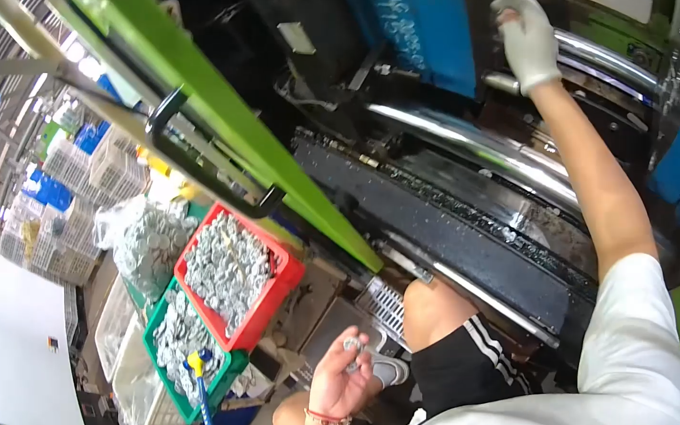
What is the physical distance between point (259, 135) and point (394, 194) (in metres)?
0.41

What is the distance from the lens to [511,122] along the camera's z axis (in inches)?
26.89

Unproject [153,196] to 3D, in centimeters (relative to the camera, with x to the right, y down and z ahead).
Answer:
(-76.8, -7.7, 103.7)

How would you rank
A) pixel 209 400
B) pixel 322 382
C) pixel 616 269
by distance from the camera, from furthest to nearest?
pixel 209 400, pixel 322 382, pixel 616 269

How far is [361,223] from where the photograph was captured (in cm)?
51.1

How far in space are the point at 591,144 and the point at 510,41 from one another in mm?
136

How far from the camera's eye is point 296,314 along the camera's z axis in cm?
87.2

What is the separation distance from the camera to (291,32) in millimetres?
407

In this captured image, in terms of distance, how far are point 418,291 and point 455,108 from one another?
20.12 inches

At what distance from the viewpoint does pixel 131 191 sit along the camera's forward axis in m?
2.13

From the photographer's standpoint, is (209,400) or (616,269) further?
(209,400)

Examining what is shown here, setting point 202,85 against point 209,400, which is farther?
point 209,400

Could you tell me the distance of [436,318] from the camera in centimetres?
46.1

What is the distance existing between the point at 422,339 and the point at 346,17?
1.832 feet

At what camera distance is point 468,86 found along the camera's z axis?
1.399 ft

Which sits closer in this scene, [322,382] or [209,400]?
[322,382]

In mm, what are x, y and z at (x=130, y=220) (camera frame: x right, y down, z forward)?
(-616, 12, 706)

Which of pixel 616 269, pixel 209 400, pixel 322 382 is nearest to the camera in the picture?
pixel 616 269

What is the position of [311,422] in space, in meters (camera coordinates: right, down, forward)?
(-0.044, 0.281, 0.322)

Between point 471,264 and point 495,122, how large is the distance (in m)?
0.44

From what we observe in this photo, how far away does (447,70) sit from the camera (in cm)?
42.7

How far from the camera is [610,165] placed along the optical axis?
0.657ft

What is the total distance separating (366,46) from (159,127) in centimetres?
36.7
